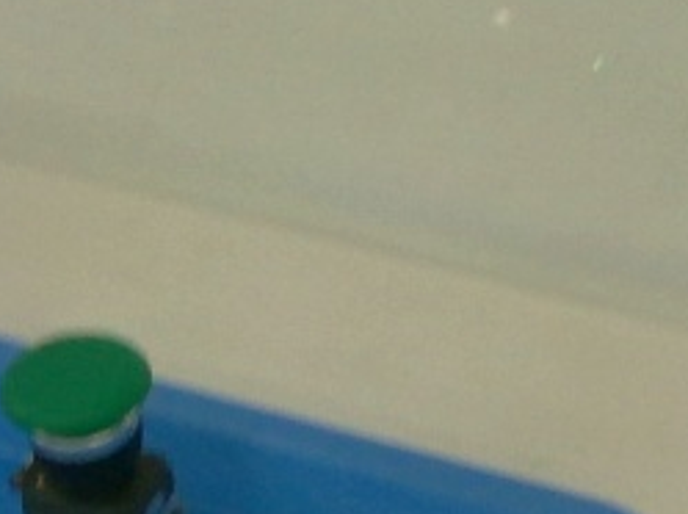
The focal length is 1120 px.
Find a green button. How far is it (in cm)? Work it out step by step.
Position in the image: (70, 385)
Edges: (1, 385), (150, 385)
Apparent size = 150 − 1 = 149 px
True size ≈ 3.7 cm
Distance = focal length × true size / apparent size = 1120 × 3.7 / 149 = 27.8 cm
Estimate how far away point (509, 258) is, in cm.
48.5
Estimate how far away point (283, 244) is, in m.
0.477
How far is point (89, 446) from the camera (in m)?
0.276
